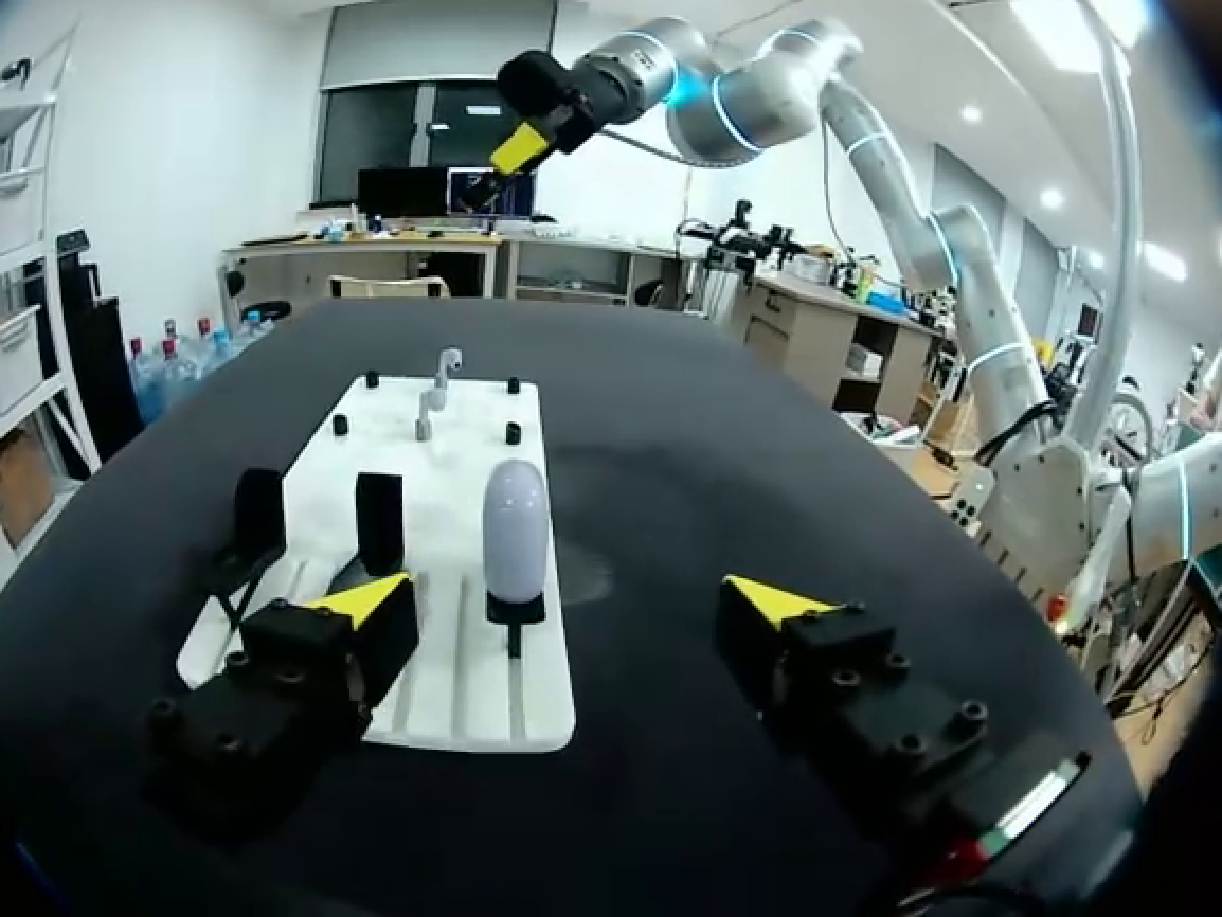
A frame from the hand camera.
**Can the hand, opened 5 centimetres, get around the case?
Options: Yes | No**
Yes

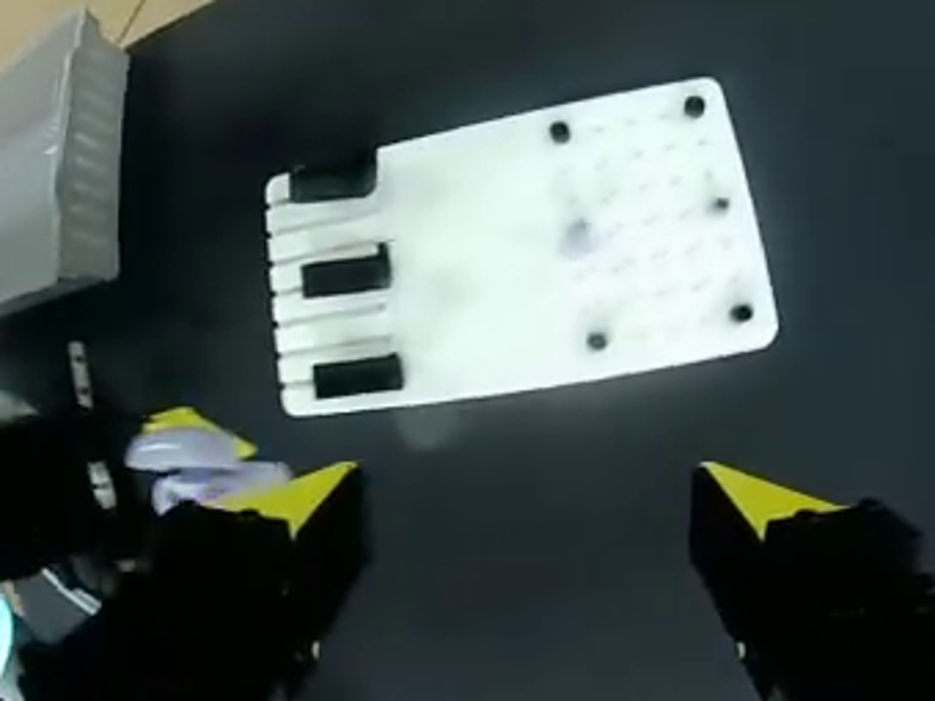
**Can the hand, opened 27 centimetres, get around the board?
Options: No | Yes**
Yes

